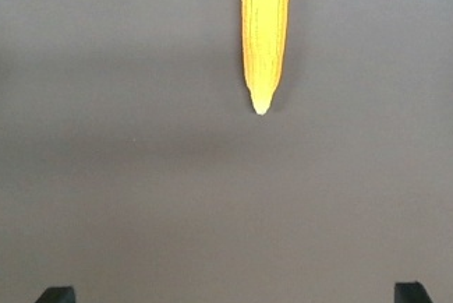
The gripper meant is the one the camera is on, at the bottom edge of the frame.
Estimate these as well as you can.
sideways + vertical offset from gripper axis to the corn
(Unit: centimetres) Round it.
1 centimetre to the right / 9 centimetres up
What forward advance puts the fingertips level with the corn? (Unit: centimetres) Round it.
Roughly 43 centimetres
